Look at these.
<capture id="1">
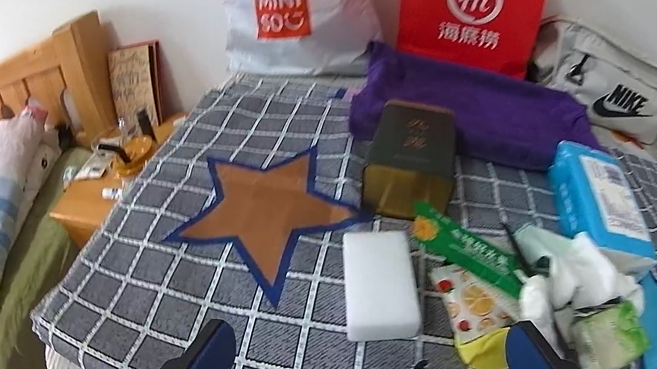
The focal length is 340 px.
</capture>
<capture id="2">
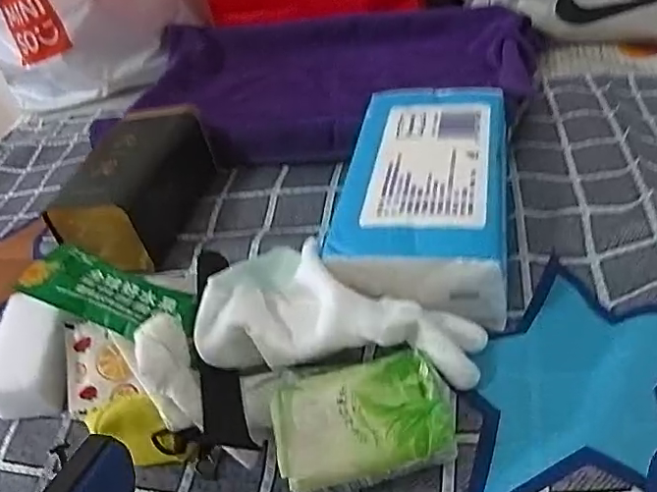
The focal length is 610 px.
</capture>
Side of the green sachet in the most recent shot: left.
